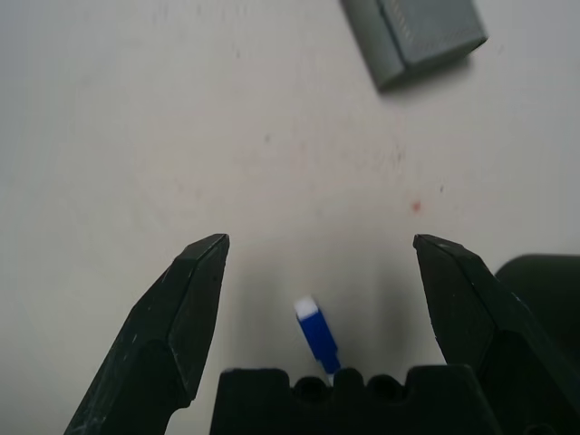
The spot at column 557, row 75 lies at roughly 21.1cm from the camera.
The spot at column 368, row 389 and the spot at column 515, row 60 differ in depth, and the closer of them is the spot at column 368, row 389.
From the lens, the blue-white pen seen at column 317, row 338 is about 18.5cm away.
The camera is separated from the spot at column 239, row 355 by 18.4cm.
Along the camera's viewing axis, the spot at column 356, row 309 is 19.2cm out.
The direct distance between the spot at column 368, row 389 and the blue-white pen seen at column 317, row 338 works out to 13.0cm.
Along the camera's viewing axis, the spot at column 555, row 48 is 21.1cm out.
